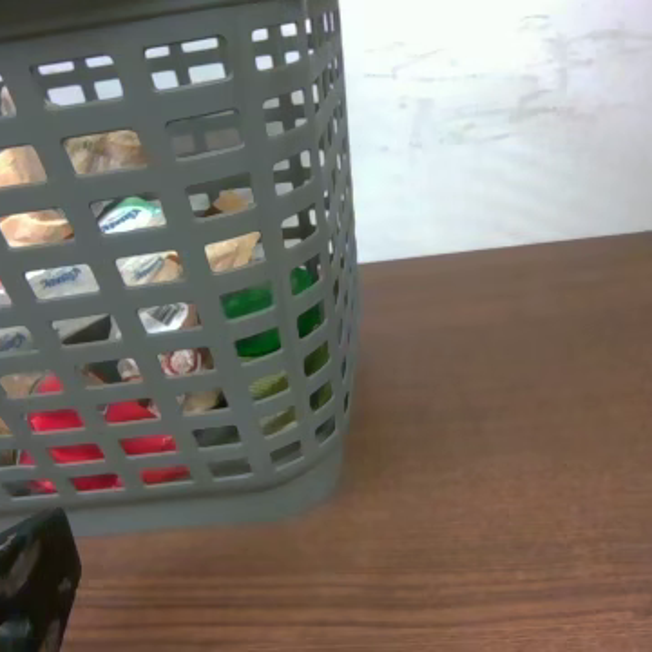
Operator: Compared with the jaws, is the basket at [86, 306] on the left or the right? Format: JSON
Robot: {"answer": "left"}
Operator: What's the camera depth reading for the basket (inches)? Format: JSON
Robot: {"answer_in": 8.9}
